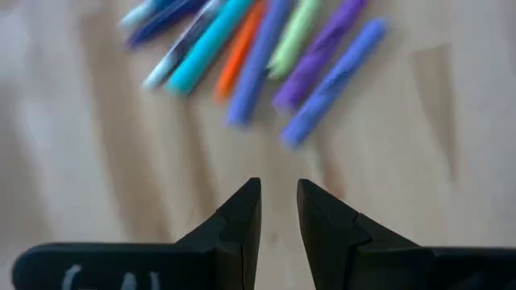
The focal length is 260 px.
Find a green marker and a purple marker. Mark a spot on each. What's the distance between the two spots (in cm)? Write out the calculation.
Green marker: at (296, 32), depth ≈ 20.0 cm
Purple marker: at (294, 89), depth ≈ 20.0 cm
Offset across the image ≈ 4.4 cm
Depth offset = 20.0 - 20.0 = 0.0 cm
Distance = √(offset across the image² + depth offset²) = √(4.4² + 0.0²) = 4.4 cm
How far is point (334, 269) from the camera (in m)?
0.070
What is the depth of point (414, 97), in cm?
21.3
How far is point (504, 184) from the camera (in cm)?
21.1
